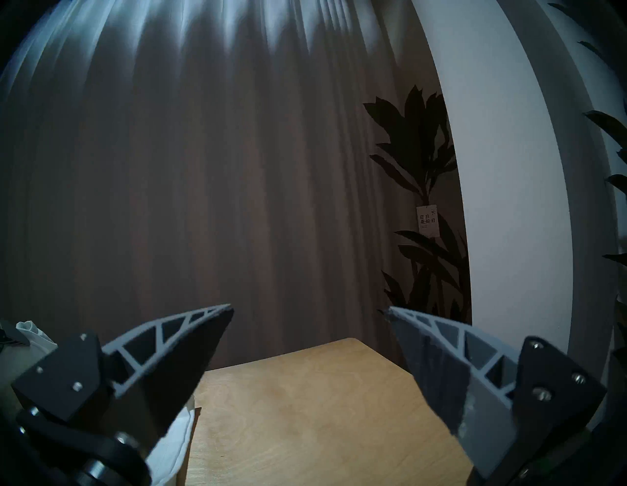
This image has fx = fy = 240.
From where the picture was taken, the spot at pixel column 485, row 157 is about 41 cm away.
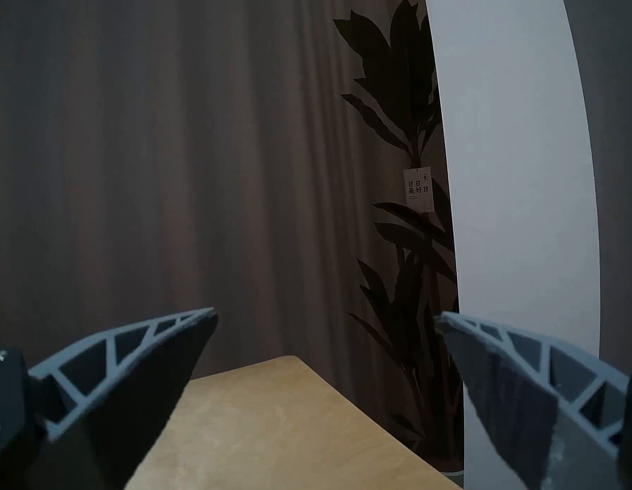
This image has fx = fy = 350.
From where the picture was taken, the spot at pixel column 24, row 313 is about 77 cm away.
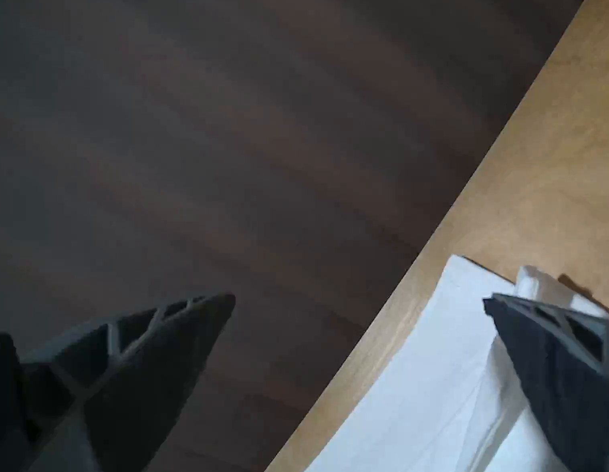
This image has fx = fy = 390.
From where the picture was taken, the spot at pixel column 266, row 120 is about 72 cm away.
